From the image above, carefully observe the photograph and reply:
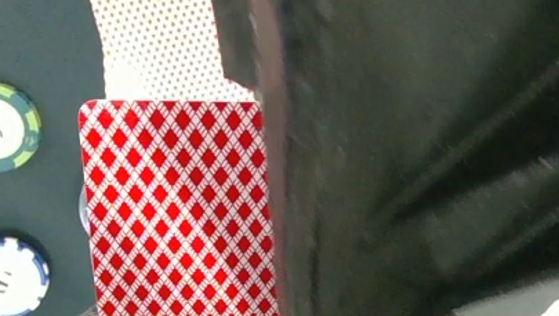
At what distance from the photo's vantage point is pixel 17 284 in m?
0.281

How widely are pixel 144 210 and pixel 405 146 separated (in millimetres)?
51

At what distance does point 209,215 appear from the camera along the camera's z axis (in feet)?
0.328

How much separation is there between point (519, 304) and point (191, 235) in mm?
299

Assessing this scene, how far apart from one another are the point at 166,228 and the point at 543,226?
0.058 m

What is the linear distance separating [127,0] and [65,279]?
0.139 m

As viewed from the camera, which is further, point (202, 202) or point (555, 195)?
point (202, 202)

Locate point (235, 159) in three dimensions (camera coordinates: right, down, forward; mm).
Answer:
(-7, 0, 98)

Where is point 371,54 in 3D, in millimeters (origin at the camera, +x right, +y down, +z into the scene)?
(8, -9, 54)

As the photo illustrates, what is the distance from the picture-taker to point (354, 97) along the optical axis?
5.6 centimetres

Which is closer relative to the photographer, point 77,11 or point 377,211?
point 377,211

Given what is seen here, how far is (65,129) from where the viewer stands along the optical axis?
0.284 m

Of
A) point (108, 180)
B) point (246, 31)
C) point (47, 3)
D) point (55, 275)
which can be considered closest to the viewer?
point (108, 180)

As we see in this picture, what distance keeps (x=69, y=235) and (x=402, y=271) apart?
249mm

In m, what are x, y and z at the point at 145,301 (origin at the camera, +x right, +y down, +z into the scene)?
(-0.024, 0.025, 0.103)

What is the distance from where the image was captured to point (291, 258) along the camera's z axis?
7.4 centimetres

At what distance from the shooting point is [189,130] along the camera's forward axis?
0.317ft

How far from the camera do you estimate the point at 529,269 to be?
0.258 feet

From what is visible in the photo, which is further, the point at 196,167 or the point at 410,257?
the point at 196,167

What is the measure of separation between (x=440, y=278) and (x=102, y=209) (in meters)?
0.055

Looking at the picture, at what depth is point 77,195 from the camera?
29.1 cm

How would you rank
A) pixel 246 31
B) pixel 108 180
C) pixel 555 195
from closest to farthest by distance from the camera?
pixel 555 195 < pixel 108 180 < pixel 246 31

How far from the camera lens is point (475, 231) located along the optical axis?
0.074m
